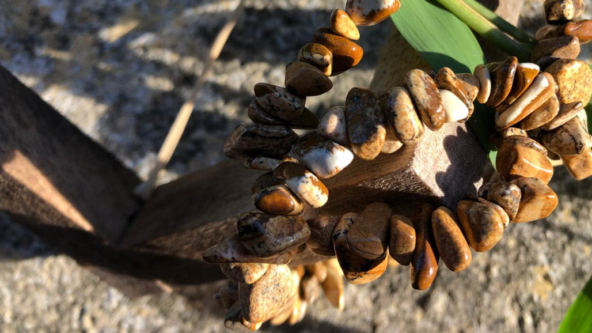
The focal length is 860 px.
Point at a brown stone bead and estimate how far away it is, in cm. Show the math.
Position in the image: (423, 249)
Edges: (422, 289), (424, 201)
Size in the image = sqrt((424 - 422)^2 + (289 - 201)^2) = 88 px
True size: about 1.4 cm
Distance = focal length * true size / size in the image = 860 * 1.4 / 88 = 13.7 cm
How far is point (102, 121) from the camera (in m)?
0.209
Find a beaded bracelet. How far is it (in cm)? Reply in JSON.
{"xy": [412, 105], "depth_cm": 13.4}
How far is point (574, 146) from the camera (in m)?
0.149
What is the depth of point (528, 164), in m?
0.142
